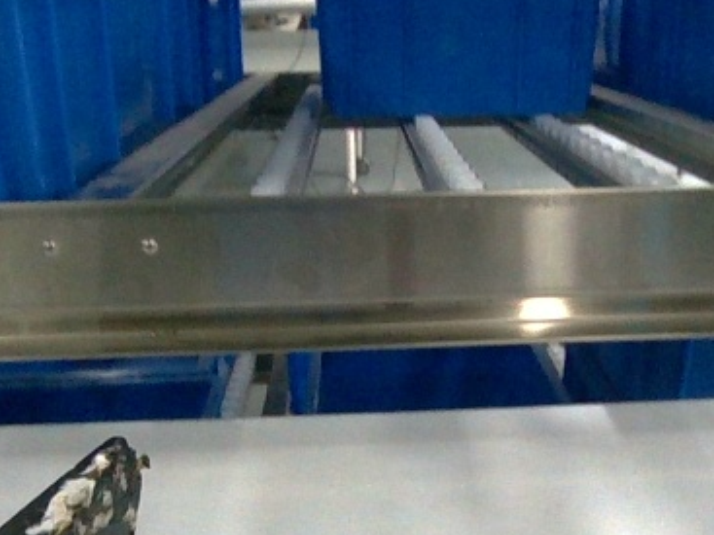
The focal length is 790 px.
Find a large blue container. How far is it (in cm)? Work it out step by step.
Location: (407, 43)
Edge pixels: (320, 41), (594, 41)
Size in pixels = 594 - 320 = 274 px
True size ≈ 32.5 cm
Distance from the camera = focal length · true size / size in pixels = 790 · 32.5 / 274 = 93.7 cm
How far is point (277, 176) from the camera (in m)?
0.634
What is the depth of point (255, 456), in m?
0.529
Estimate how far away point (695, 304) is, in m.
0.499
